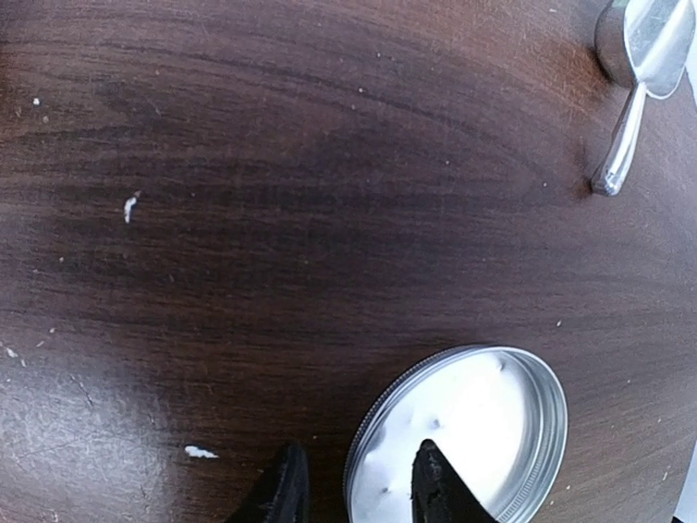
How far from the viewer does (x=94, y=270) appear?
0.263 feet

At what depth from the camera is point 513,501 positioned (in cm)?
11.5

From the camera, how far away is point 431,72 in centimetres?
11.7

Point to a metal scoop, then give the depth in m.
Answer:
[637, 65], 0.127 m

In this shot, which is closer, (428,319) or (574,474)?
(428,319)

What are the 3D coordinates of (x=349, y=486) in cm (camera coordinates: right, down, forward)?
(-0.1, 6.7, 9.6)

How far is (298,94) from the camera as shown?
0.10 metres

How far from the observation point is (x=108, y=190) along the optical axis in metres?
0.08

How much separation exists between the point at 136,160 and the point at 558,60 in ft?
0.60

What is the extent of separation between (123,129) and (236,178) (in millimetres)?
37

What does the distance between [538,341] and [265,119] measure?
122mm

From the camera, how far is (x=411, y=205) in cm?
11.0

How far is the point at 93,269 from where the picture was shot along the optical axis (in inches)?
3.16

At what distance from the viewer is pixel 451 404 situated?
107 millimetres

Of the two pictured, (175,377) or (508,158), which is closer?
(175,377)

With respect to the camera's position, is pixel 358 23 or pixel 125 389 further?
pixel 358 23

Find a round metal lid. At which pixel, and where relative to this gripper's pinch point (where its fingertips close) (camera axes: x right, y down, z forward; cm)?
[478,425], offset (4.0, 0.2, 1.9)

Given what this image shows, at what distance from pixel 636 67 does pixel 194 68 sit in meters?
0.19

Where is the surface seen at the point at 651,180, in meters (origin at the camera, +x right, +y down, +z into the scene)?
(0.177, -0.047, 0.166)
